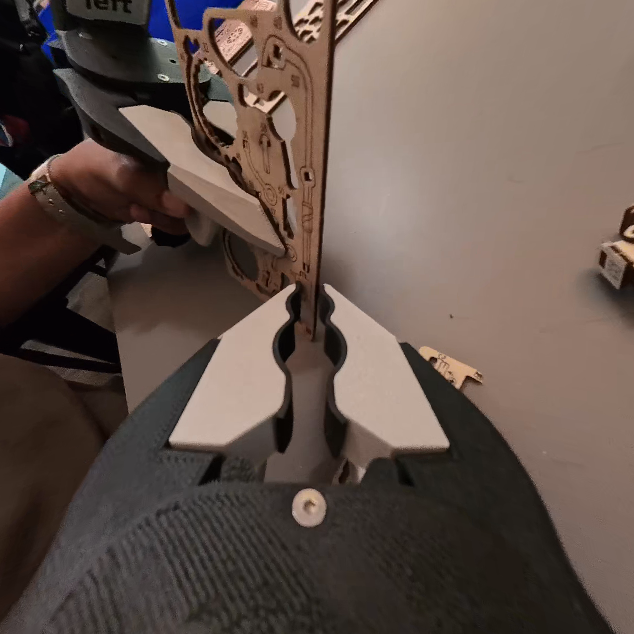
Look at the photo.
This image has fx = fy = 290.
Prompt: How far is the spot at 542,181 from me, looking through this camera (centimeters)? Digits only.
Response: 15

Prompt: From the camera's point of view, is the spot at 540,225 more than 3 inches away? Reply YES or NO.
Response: YES.

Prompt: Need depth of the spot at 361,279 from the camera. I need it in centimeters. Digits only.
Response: 18

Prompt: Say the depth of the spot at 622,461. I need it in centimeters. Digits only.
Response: 11

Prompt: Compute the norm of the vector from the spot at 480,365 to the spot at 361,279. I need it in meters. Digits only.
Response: 0.08

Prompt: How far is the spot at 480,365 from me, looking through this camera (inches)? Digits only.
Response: 5

